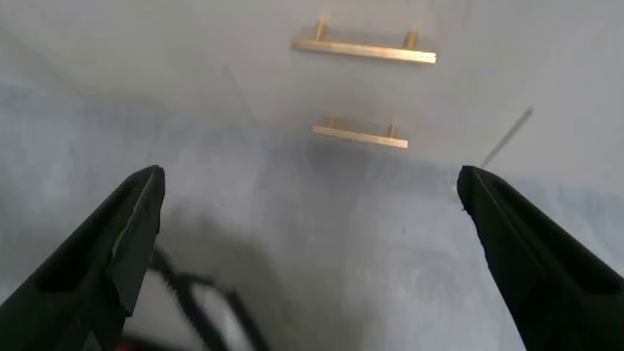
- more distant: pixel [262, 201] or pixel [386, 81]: Pixel [262, 201].
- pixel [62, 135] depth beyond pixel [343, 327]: 22 centimetres.
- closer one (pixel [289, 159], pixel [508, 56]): Pixel [508, 56].
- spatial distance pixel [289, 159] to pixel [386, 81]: 43 centimetres.
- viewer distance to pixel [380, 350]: 68 centimetres.
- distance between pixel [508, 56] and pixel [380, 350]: 53 centimetres.
